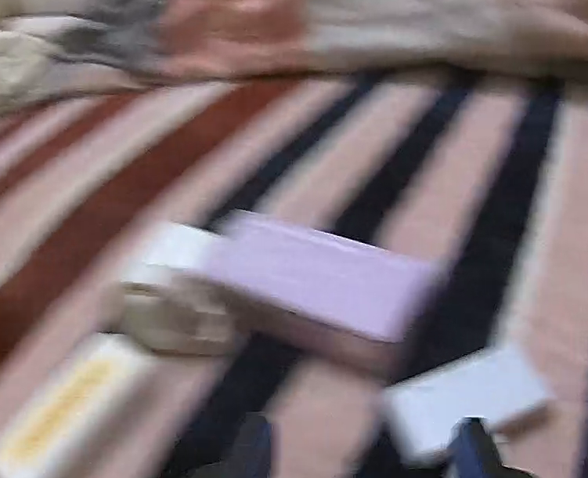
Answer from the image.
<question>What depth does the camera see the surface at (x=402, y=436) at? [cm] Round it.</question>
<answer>The camera sees the surface at (x=402, y=436) at a depth of 15 centimeters.</answer>
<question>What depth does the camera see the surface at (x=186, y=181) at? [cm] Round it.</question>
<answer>The camera sees the surface at (x=186, y=181) at a depth of 30 centimeters.</answer>
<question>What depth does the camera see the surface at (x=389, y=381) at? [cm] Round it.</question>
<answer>The camera sees the surface at (x=389, y=381) at a depth of 17 centimeters.</answer>
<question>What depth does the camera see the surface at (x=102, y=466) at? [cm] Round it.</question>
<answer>The camera sees the surface at (x=102, y=466) at a depth of 16 centimeters.</answer>
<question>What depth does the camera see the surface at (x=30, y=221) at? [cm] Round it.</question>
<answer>The camera sees the surface at (x=30, y=221) at a depth of 31 centimeters.</answer>
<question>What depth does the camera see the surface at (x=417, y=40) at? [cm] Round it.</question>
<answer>The camera sees the surface at (x=417, y=40) at a depth of 35 centimeters.</answer>
